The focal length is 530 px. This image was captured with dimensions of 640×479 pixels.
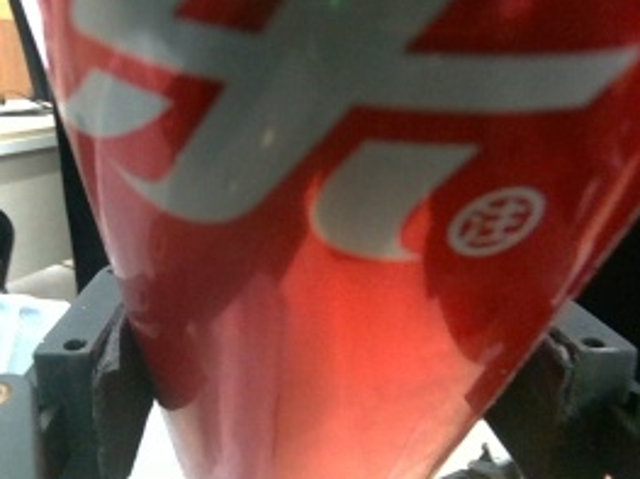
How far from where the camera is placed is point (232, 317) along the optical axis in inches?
2.17

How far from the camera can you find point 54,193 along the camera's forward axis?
1719 mm

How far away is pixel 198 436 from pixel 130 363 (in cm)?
1.5

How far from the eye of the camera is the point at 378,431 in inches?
2.66

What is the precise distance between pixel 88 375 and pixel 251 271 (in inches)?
1.29

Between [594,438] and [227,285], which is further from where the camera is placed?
[594,438]

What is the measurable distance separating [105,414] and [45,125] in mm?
1866

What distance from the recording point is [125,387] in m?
0.075

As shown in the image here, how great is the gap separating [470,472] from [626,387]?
465 mm

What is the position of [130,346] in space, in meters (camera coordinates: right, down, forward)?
(-0.029, 0.016, 0.077)

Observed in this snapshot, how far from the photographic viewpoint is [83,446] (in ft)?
0.224

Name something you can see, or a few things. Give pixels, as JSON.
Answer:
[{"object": "can", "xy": [351, 210]}]

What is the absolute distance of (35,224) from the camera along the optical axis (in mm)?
1675

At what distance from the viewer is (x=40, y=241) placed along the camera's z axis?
1.705m

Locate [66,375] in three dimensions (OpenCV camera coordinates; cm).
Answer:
(-3.4, 1.8, 6.6)

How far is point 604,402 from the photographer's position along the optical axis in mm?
76

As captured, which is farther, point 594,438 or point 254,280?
point 594,438

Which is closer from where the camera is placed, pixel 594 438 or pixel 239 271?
pixel 239 271
